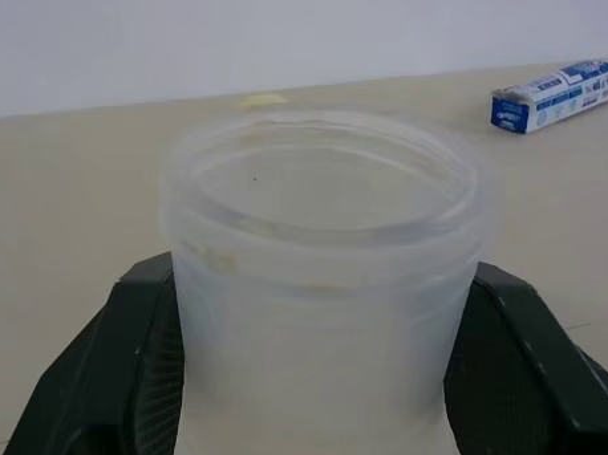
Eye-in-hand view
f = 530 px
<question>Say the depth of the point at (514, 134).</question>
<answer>~46.2cm</answer>
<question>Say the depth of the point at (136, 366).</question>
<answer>~6.0cm</answer>
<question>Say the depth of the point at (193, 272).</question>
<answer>~6.9cm</answer>
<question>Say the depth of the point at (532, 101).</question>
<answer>~45.1cm</answer>
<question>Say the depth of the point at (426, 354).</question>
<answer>~7.5cm</answer>
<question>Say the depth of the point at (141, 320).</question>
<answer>~6.5cm</answer>
